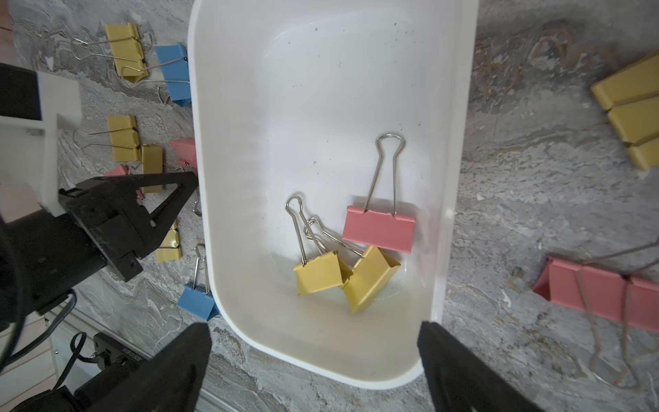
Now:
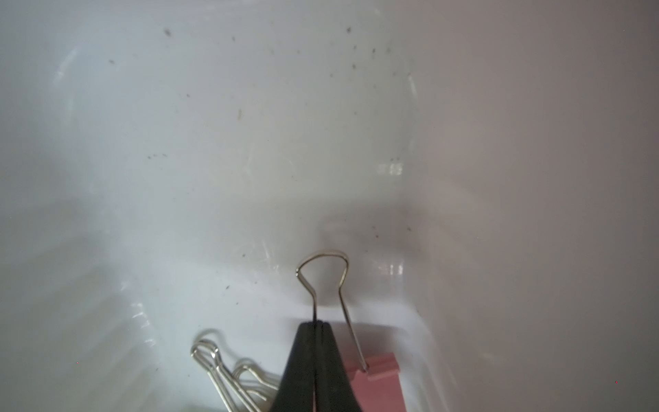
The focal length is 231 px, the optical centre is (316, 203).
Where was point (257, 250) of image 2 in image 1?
[336, 137]
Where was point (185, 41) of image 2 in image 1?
[325, 32]
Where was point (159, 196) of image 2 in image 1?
[295, 104]
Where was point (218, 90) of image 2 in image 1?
[334, 52]
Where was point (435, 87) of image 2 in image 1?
[435, 47]
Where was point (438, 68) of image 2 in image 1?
[436, 39]
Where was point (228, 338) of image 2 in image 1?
[308, 199]
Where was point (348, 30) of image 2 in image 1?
[395, 24]
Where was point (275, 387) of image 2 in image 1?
[328, 239]
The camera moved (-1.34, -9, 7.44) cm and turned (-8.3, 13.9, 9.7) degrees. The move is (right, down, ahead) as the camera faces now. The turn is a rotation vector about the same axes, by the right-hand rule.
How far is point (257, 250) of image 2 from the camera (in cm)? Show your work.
Same point in image 1: (336, 137)
Lens distortion: small
Without the rotation = (336, 137) rotated by (8.3, -13.9, -9.7) degrees = (264, 100)
Shift in y = 100 − 250 = -150 px
Pixels from centre = 100 − 203 = -103 px
Depth = (focal length × move down − pixels from centre × move ahead) / shift = (231 × (-9) − (-103) × 7.44) / (-150) = (-2079 − (-766.32)) / (-150) = -1312.68 / (-150) = 8.8 cm
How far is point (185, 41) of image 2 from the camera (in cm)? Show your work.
Same point in image 1: (325, 32)
Lens distortion: small, but non-square pixels can throw off triangulation
Depth ≈ 7.0 cm
